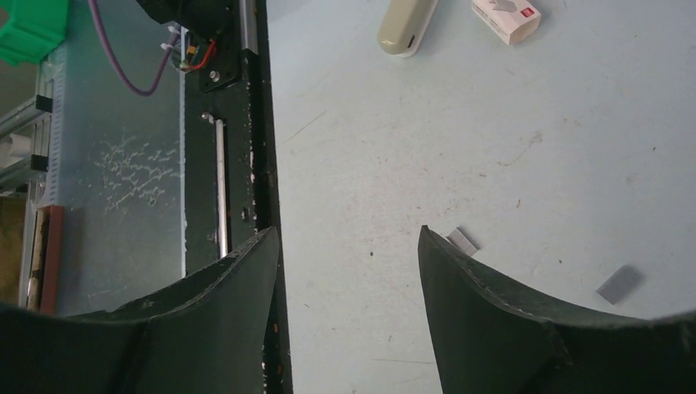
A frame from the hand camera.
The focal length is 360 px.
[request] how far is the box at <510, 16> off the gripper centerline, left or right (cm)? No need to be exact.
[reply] right 13
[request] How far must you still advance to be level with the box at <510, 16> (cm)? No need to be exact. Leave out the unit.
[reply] 22
